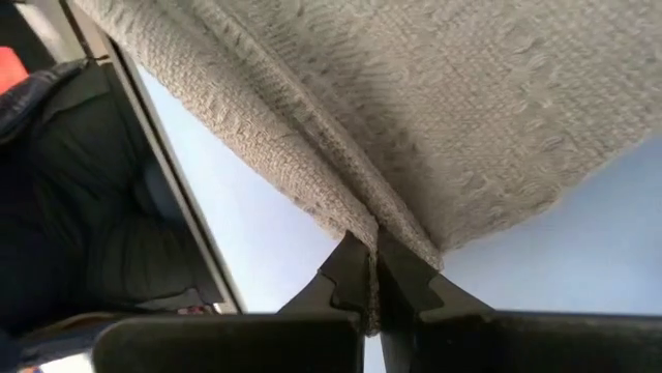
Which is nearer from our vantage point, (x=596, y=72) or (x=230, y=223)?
(x=596, y=72)

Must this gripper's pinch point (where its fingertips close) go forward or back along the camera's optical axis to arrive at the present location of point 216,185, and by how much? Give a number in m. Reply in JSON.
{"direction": "forward", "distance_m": 0.063}

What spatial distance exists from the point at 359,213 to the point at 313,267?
0.06 metres

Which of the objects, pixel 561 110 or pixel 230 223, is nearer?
pixel 561 110

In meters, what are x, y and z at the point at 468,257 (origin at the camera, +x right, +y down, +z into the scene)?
(0.047, 0.024, 0.116)

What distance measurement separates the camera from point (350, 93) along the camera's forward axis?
0.12 m

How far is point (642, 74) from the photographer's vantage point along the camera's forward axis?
8.0cm

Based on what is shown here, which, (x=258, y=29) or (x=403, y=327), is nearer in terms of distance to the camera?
(x=403, y=327)

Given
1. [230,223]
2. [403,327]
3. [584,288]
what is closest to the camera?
[403,327]

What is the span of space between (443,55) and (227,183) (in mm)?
116

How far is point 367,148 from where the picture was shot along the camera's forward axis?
0.12m

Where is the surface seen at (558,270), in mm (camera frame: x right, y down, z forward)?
(70, 26, 103)

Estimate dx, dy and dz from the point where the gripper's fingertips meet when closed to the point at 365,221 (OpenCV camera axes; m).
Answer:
(0.000, -0.008, -0.002)

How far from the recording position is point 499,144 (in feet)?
0.33

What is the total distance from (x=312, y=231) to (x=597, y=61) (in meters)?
0.11

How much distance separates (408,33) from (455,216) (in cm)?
6.0

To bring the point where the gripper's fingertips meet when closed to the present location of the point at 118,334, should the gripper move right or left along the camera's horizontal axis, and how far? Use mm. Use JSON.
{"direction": "left", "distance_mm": 33}

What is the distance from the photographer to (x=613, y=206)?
0.09 m

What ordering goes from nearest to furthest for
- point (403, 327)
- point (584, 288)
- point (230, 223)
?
point (403, 327)
point (584, 288)
point (230, 223)

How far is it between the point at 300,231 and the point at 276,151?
1.86 inches

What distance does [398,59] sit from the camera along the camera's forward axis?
10.6 centimetres

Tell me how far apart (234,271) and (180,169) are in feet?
0.21

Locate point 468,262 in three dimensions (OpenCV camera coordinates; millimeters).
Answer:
(47, 26, 117)

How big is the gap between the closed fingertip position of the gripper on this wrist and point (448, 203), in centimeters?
3.1

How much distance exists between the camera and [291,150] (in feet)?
0.38

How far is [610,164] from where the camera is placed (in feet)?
0.30

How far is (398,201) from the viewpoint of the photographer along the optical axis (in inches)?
4.46
